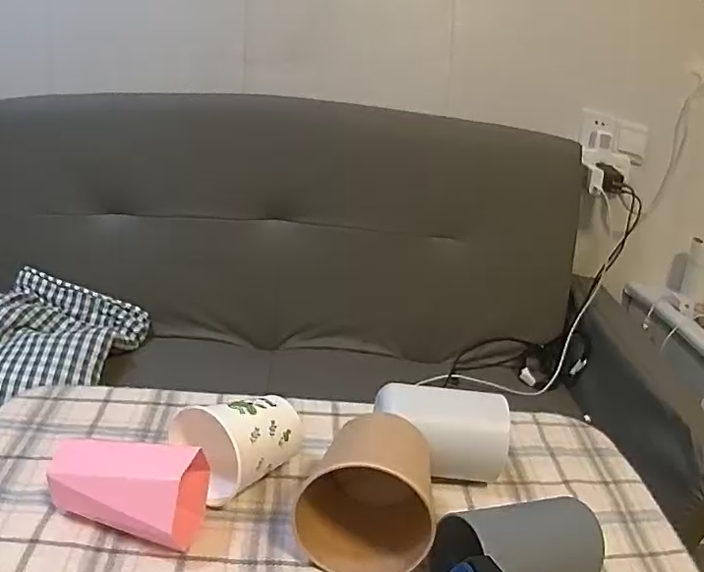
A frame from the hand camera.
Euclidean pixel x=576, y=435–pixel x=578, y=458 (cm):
4
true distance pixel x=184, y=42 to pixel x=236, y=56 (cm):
10
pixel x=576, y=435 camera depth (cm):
56
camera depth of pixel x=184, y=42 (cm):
107
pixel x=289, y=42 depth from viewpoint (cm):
109
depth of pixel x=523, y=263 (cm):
113
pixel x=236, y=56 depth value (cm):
109
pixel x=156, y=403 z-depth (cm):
50
